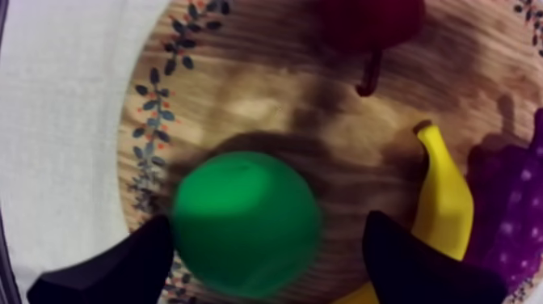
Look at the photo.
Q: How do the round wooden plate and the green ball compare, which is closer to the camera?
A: The green ball.
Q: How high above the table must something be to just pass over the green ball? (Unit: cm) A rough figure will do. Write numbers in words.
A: Five centimetres.
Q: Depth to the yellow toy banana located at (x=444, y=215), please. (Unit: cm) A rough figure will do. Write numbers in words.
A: Thirteen centimetres.
